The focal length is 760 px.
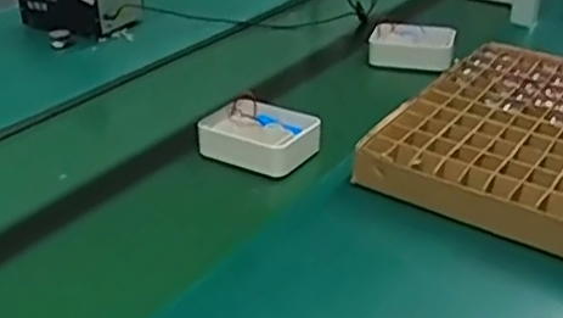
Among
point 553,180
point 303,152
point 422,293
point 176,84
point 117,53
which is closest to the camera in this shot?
point 422,293

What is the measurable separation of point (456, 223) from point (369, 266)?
0.113 meters

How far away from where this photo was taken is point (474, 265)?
73.6cm

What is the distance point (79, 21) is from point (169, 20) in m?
0.148

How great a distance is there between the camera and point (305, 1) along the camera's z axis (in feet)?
4.775

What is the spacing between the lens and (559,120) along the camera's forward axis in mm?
905

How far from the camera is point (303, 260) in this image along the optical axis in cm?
74.4

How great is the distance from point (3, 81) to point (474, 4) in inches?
36.46

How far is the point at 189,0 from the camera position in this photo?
67.72 inches

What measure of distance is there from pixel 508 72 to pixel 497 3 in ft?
1.645

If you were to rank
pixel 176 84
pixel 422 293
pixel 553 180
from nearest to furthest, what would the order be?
pixel 422 293, pixel 553 180, pixel 176 84

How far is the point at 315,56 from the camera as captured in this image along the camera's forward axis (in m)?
1.390

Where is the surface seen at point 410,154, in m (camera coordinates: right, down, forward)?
(0.137, -0.005, 0.815)

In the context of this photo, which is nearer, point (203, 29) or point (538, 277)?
point (538, 277)

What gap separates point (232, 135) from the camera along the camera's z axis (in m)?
0.886

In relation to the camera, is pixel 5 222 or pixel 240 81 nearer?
pixel 5 222

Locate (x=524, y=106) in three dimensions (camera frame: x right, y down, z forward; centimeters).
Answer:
(29.3, -6.3, 92.4)

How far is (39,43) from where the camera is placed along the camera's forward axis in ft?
4.036

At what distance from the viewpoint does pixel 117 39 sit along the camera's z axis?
4.052 feet

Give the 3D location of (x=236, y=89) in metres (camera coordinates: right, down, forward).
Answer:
(-0.083, -0.129, 1.401)

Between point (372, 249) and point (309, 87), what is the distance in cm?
59.6

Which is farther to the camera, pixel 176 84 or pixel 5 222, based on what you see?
pixel 176 84

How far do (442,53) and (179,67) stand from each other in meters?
0.462
